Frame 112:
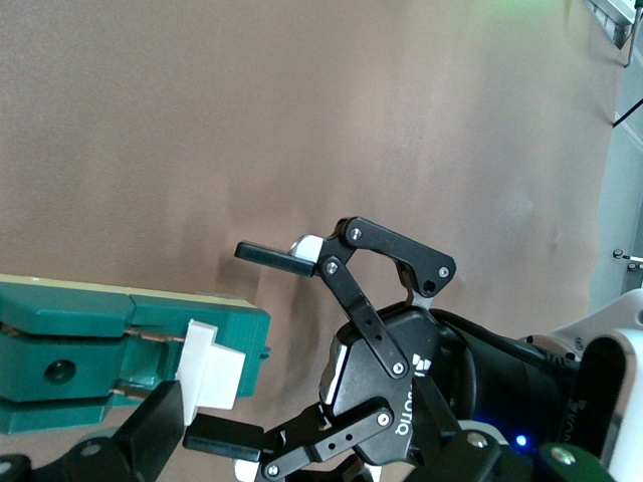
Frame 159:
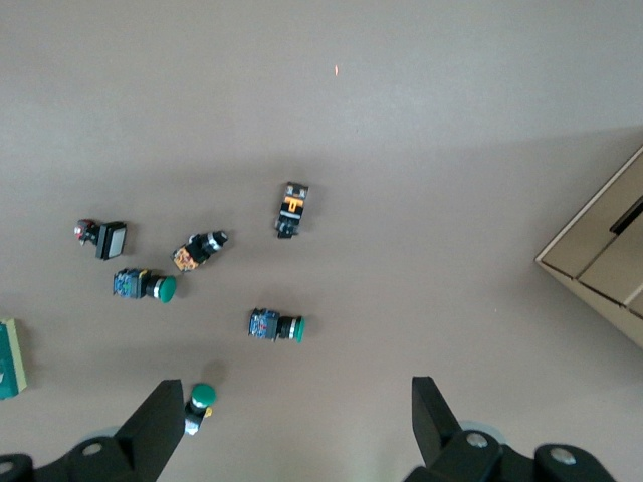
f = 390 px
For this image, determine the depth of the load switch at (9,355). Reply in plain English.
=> 57.3 centimeters or so.
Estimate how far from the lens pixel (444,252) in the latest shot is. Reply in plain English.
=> 55.7 centimeters from the camera.
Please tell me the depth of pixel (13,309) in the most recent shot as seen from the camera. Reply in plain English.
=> The camera is 58.1 centimeters from pixel (13,309) in the most recent shot.
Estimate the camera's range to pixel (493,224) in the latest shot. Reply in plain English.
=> Approximately 54.6 centimeters.
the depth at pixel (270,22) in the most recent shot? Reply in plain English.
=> Looks like 48.1 centimeters.
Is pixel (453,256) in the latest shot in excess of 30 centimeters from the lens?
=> yes
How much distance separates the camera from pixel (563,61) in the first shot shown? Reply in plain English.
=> Its depth is about 42.6 centimeters.
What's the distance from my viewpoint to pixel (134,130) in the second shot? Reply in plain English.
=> 51.4 centimeters from the camera.
